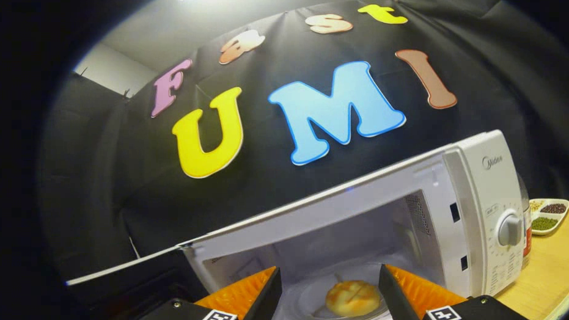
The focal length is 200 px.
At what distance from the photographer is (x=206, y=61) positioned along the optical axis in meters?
0.823

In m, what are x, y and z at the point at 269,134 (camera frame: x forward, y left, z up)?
(0.595, 0.046, 0.089)

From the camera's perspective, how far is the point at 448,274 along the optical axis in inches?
5.06

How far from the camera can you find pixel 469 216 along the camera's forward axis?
0.409ft

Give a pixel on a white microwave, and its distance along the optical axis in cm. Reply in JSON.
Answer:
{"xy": [483, 207], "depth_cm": 11.1}

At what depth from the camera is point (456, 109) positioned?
472 millimetres

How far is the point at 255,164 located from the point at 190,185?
0.250 meters

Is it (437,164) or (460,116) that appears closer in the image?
(437,164)

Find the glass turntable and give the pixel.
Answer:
(305, 305)

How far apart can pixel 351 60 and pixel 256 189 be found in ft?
1.922

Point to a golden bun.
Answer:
(352, 297)

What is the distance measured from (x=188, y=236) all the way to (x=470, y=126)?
1062 mm

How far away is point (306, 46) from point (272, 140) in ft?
1.558

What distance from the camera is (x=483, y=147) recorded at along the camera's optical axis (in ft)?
0.386

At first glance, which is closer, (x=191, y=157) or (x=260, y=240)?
(x=260, y=240)

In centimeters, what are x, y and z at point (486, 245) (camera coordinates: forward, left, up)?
(10.3, -19.9, -9.1)

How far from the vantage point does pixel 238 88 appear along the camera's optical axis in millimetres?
687

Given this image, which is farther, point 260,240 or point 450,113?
point 450,113

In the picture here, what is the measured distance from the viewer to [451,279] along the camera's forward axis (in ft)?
0.413

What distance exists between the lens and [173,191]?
0.640 metres
